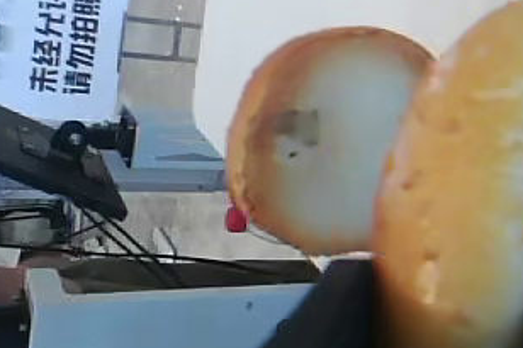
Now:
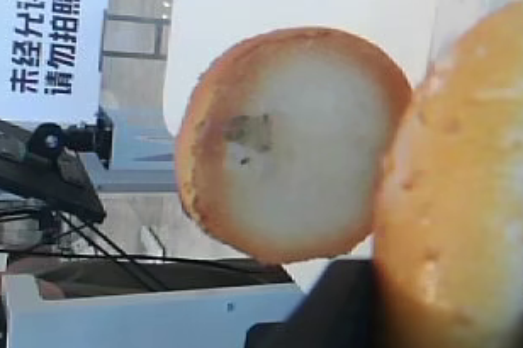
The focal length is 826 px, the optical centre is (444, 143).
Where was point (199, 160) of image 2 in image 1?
[250, 152]
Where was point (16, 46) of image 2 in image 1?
[36, 46]
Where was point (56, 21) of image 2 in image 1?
[77, 21]
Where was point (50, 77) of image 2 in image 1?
[69, 76]
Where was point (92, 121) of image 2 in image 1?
[115, 119]
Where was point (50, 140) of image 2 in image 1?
[74, 137]
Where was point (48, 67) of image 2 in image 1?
[67, 66]
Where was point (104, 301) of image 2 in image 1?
[126, 297]
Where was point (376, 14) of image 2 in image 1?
[415, 17]
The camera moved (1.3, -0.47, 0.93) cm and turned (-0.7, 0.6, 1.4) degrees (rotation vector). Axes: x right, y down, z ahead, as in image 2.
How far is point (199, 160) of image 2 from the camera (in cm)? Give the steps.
Same point in image 1: (250, 152)
Lens distortion: small
With the camera's turn undone = (250, 152) rotated by (0.7, -0.6, -1.4) degrees = (241, 147)
Parallax in x = 241 - 199 = 42 px
Pixels from centre = 241 - 444 = -203 px
Depth = (focal length · move right - pixels from centre · move ahead) / parallax = (826 · 1.3 - (-203) · 0.93) / 42 = (1073.8 - (-188.79)) / 42 = 1262.59 / 42 = 30.1 cm
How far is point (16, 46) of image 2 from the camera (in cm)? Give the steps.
Same point in image 1: (36, 46)
Lens distortion: small
With the camera's turn undone = (36, 46) rotated by (0.7, -0.6, -1.4) degrees = (22, 45)
Parallax in x = 22 - 16 = 6 px, too small to triangulate
Estimated depth ≈ 239.0 cm
